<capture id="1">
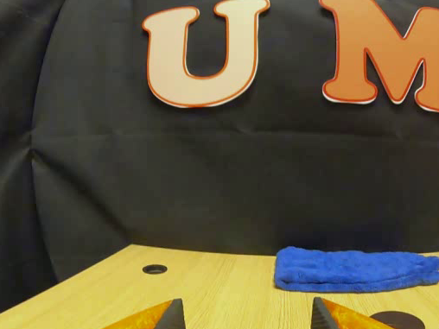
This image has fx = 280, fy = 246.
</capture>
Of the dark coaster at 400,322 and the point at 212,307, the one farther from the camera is the point at 212,307.
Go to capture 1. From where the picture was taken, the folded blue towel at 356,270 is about 0.463 m away.
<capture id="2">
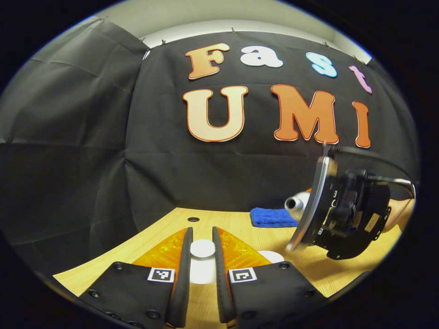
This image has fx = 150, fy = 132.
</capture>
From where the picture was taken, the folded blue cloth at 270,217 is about 0.590 m away.
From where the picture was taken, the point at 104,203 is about 0.470 m away.
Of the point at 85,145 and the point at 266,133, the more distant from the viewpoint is the point at 266,133.
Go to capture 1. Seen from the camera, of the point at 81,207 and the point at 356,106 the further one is the point at 81,207.
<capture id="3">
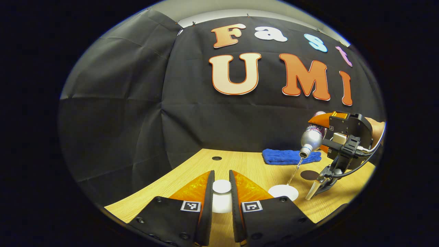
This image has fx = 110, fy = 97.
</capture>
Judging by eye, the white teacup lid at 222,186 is 0.101 m from the camera.
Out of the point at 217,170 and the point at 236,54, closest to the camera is the point at 217,170.
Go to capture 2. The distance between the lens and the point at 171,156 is 0.723 m.
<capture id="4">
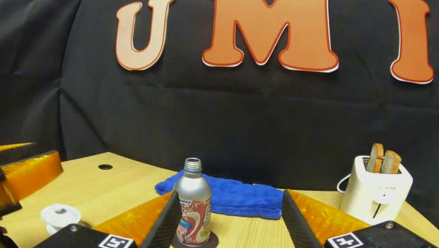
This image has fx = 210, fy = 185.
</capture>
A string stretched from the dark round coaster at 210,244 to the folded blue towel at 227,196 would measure 0.178 m.
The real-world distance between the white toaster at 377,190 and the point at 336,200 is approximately 0.237 m.
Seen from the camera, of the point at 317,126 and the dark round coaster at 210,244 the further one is the point at 317,126.
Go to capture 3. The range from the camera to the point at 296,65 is 0.450 m.
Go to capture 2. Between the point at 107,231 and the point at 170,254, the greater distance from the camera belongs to the point at 107,231.
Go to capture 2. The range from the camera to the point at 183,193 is 0.754 m.
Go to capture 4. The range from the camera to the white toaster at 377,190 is 0.245 m.
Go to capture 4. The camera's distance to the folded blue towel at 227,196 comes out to 0.472 m.
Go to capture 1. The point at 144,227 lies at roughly 0.710 m from the camera.
